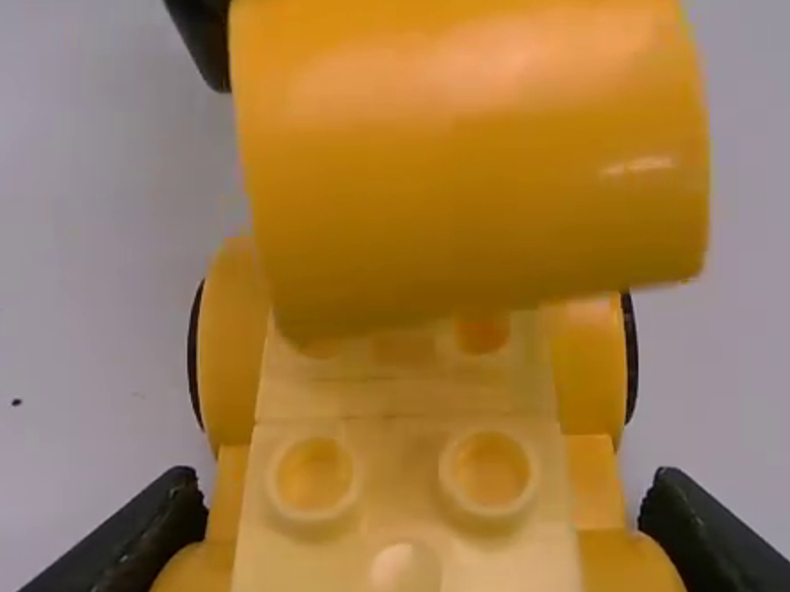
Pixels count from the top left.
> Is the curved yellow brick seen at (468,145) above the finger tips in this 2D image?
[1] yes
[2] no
1
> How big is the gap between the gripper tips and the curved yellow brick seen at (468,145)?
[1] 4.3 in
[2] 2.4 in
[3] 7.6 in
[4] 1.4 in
2
